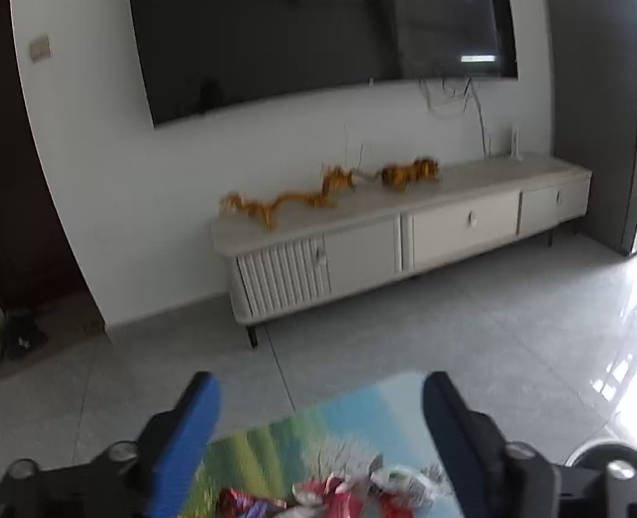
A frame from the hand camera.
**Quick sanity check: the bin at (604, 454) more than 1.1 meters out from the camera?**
No.

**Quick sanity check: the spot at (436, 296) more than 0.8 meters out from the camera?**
Yes.

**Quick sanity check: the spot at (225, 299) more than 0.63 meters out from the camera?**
Yes.

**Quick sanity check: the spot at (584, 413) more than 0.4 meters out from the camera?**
Yes.

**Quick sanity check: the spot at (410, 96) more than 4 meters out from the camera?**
No.

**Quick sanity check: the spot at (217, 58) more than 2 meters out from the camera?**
No.

